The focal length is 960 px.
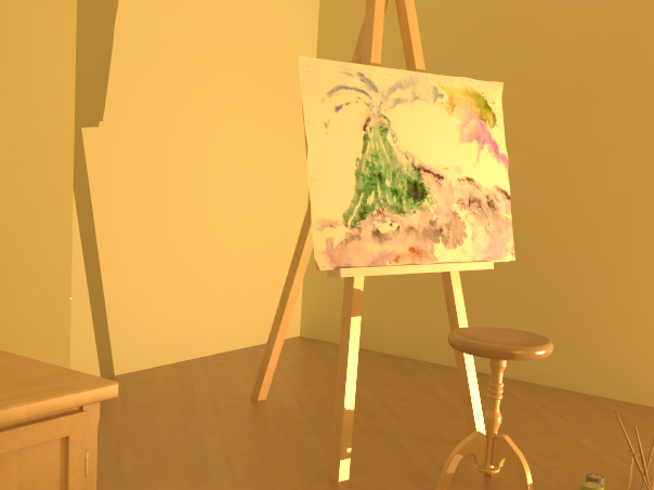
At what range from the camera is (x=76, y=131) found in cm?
421

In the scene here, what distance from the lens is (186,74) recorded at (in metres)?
4.75

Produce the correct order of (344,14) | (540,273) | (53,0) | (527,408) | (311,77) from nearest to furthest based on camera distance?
1. (53,0)
2. (311,77)
3. (527,408)
4. (540,273)
5. (344,14)

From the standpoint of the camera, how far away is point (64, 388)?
159cm

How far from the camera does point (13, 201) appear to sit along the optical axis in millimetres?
2292

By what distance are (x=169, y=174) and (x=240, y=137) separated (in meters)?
0.57

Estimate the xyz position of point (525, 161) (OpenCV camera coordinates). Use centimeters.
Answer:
(101, -42, 493)

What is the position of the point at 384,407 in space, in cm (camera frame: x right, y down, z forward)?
(26, 73, 430)

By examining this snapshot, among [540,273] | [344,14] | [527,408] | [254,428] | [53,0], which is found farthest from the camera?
[344,14]

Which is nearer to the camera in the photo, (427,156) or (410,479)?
(410,479)

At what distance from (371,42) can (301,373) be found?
76.1 inches

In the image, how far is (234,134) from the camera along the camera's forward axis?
5096 millimetres

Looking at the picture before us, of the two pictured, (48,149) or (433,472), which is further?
(433,472)

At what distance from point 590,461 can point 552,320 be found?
127cm

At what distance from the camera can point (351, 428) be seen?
11.0 ft

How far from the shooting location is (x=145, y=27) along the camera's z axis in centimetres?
450

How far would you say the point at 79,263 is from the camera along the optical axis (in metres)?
4.30

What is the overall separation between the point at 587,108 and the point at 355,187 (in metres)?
1.86

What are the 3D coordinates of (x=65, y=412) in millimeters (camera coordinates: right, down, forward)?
(-443, 284, 1604)

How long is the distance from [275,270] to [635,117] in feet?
6.92

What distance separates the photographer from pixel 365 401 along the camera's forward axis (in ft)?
14.4

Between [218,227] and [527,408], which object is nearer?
[527,408]

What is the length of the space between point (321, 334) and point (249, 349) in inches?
21.9
